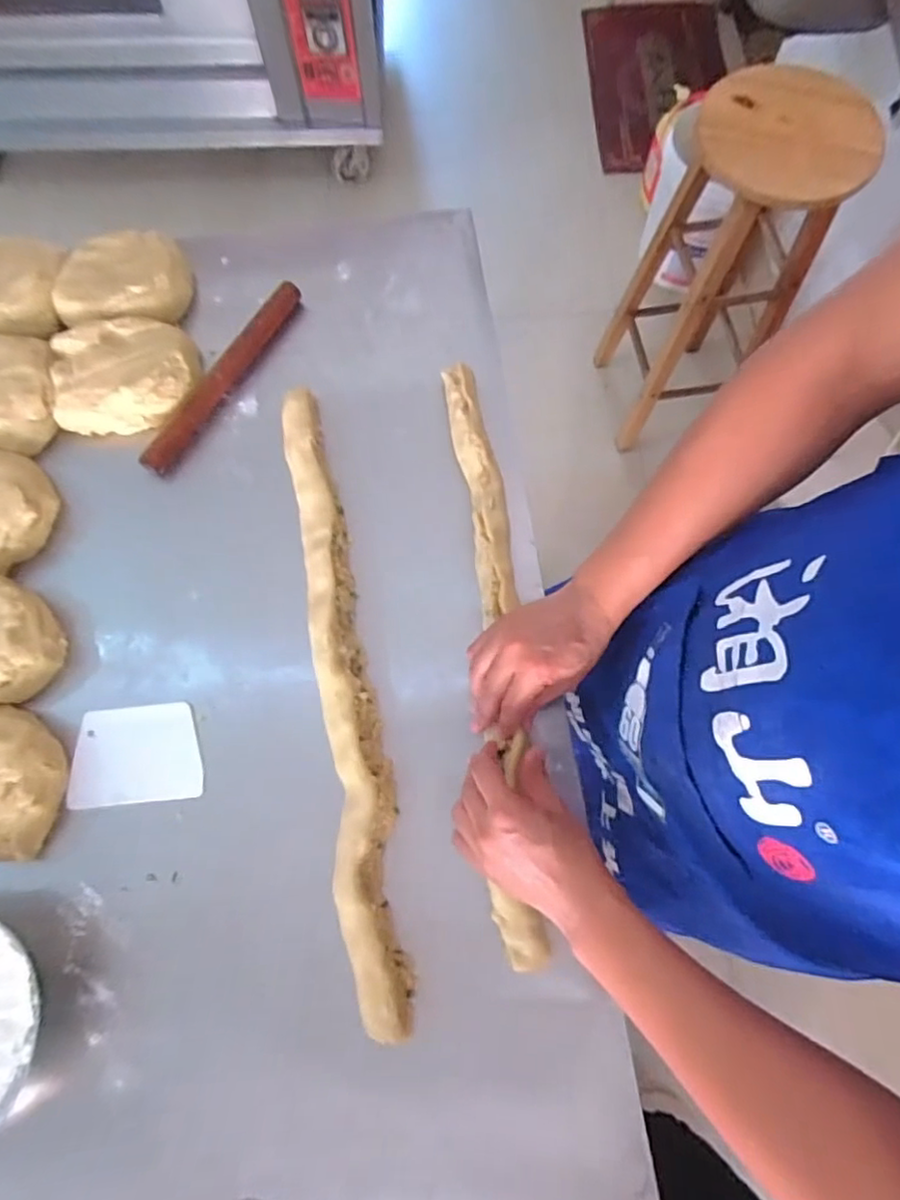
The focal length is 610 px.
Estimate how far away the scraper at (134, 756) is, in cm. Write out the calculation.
Endpoints: (71, 761), (202, 761)
True size ~ 13.0 cm
Size in pixels = 202 - 71 = 131 px
Distance = focal length * true size / size in pixels = 610 * 13.0 / 131 = 60.5 cm
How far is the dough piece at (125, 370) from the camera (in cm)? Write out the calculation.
Endpoints: (50, 374), (200, 374)
True size ~ 16.9 cm
Size in pixels = 200 - 50 = 150 px
Distance = focal length * true size / size in pixels = 610 * 16.9 / 150 = 68.7 cm
